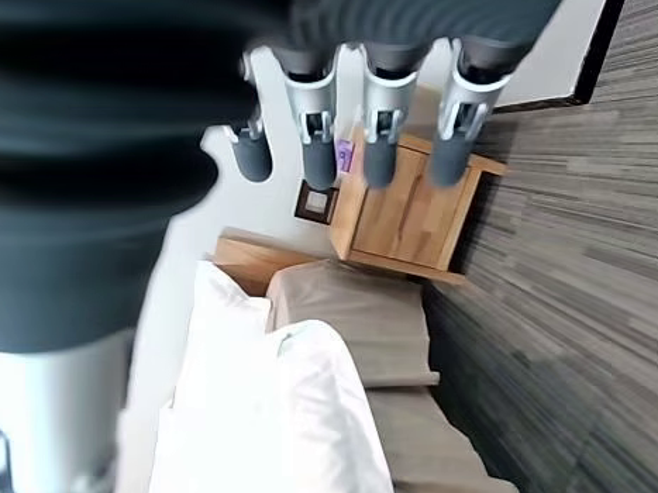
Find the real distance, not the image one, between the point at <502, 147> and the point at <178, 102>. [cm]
Around 143.0 centimetres

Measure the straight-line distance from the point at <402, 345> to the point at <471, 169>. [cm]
Around 58.3 centimetres

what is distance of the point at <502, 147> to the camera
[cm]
Around 135.8 centimetres

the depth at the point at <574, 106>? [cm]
Around 110.8 centimetres

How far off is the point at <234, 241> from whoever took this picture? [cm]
Around 149.2 centimetres

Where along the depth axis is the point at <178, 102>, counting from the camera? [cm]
Around 6.6 centimetres

